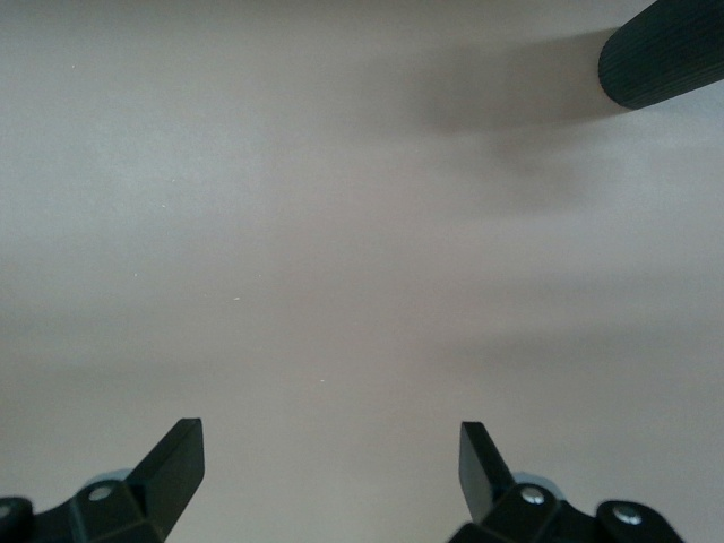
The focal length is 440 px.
From the wrist camera's point of view, how high or low is the black cylinder seen at (668, 53) relative to the gripper's aim (centimetres)? up 22.7
How far do I need to slide sideways to line up with the black cylinder seen at (668, 53) (centimetres)? right 28.2
What is the distance between the camera and the black cylinder seen at (668, 53) (centimetres)? 38.5
